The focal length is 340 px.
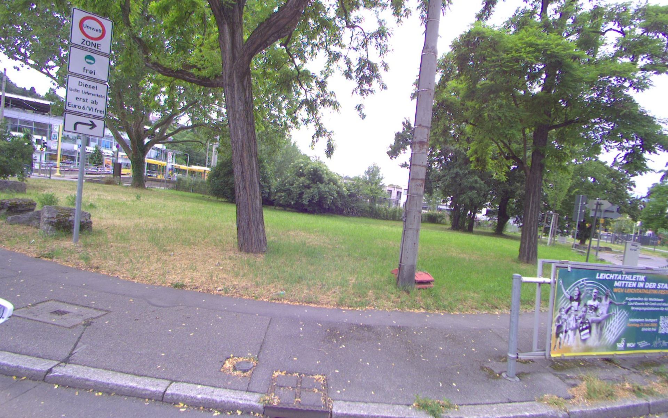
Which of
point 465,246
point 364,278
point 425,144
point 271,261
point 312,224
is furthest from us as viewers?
point 312,224

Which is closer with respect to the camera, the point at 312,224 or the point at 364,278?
the point at 364,278

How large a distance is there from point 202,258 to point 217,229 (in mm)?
3576

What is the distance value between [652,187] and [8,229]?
64.2 metres

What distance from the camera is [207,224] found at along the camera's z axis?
34.6 ft

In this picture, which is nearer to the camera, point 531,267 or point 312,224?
point 531,267

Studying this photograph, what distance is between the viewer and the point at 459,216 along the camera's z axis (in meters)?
29.1

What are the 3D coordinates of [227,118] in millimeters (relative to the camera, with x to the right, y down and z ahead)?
(-2146, -1909, 6836)

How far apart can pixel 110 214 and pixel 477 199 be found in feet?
72.4

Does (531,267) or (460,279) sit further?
(531,267)

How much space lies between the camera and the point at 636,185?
120ft

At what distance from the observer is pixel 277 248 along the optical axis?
7540 mm

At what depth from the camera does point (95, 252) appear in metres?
5.93

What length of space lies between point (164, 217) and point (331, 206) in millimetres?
15758

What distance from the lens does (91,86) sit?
607 cm

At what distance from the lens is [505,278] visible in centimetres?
742

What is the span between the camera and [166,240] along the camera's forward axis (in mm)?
7372

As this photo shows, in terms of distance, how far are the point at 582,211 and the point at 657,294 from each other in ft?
75.8

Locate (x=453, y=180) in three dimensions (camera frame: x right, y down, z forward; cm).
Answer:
(988, -300, 2873)

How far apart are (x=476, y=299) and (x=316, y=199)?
1832 centimetres

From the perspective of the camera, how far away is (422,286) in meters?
5.74

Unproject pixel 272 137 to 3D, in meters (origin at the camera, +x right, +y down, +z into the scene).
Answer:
(-4.75, -5.90, 26.15)

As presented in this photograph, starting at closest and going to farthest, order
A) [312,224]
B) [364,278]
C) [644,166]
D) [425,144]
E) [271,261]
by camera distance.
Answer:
[425,144] → [364,278] → [271,261] → [644,166] → [312,224]
